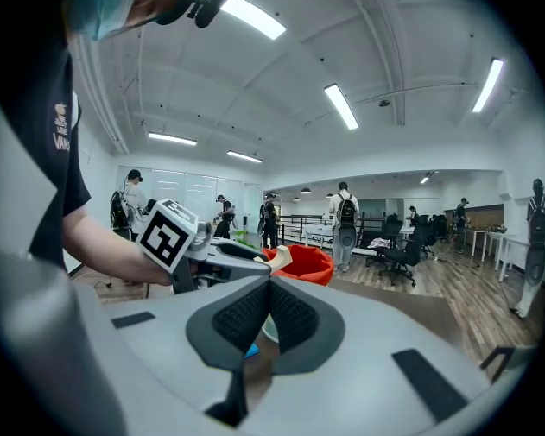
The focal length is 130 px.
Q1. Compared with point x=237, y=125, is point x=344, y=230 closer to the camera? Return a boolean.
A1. true

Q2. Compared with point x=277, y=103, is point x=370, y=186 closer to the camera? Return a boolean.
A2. false

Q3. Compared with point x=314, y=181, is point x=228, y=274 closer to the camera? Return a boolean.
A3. true

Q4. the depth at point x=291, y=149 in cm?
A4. around 451cm

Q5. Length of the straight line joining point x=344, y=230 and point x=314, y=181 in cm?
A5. around 249cm

